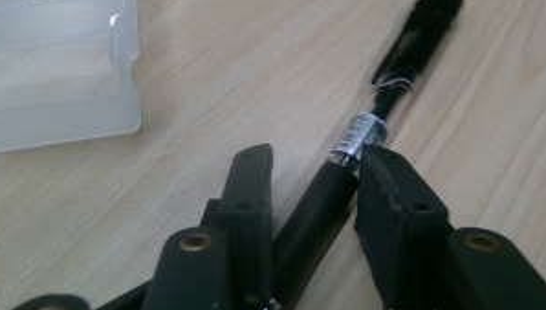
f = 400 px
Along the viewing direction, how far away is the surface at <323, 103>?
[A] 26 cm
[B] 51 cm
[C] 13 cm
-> [C]
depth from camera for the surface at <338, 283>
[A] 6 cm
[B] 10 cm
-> [B]
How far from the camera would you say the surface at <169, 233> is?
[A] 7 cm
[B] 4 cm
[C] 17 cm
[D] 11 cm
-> [D]
